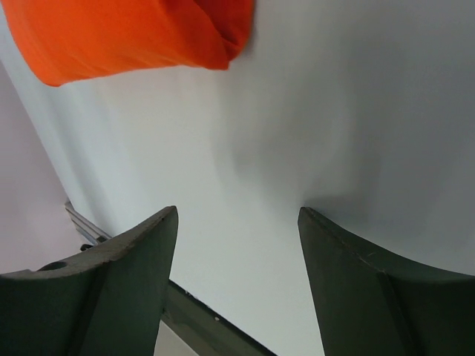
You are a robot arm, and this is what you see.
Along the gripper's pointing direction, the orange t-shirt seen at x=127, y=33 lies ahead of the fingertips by 5 cm.
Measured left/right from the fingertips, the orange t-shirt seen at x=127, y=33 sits 5 cm left.
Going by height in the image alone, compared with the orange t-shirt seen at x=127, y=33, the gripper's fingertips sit lower.
